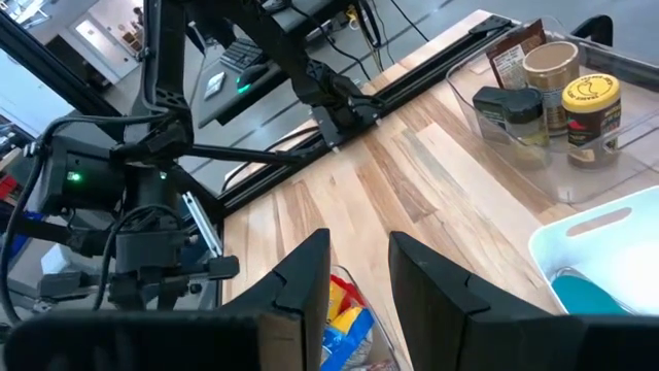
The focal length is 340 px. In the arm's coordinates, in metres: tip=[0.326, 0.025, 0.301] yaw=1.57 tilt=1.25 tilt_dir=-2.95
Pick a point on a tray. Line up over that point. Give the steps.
Tray: pixel (573, 184)
Where the gripper would land: below the picture
Offset right in the picture ≈ 0.158 m
Offset up in the picture ≈ 0.233 m
Picture right, in the arm's axes = (cos(yaw), sin(yaw)) = (cos(1.57), sin(1.57)) = (0.001, 1.000)
Picture up, in the arm's axes = (-sin(yaw), cos(yaw)) = (-1.000, 0.001)
Move = offset right * picture right + offset up * picture up = 0.158 * (0.001, 1.000) + 0.233 * (-1.000, 0.001) = (-0.233, 0.158) m
Target = tip + move = (0.326, 0.025) + (-0.233, 0.158) = (0.093, 0.183) m
Distance to move = sqrt((-0.233)^2 + 0.158^2) = 0.282 m
Already lined up (within 0.02 m)? 0.282 >= 0.02, so no
